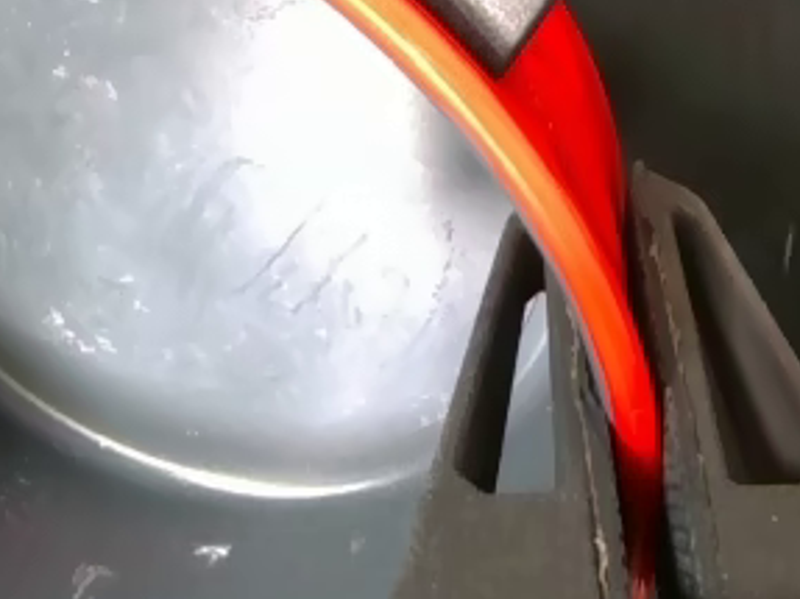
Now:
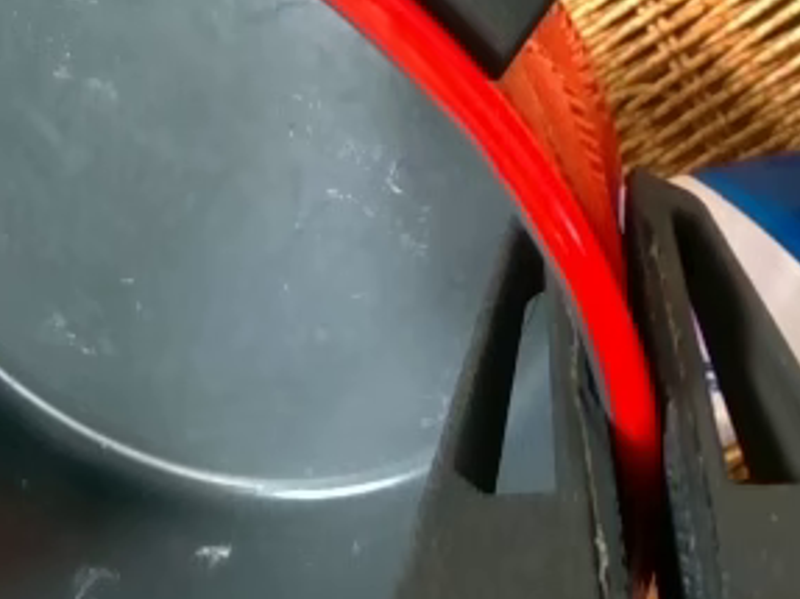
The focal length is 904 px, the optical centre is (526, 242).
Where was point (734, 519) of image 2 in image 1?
on the gripper
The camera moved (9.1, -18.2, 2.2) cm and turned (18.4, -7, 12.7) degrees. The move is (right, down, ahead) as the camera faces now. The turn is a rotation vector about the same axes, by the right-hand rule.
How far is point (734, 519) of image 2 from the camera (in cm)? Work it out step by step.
Same point in image 1: it moves with the camera, so can't triangulate
Depth ~ 7.6 cm
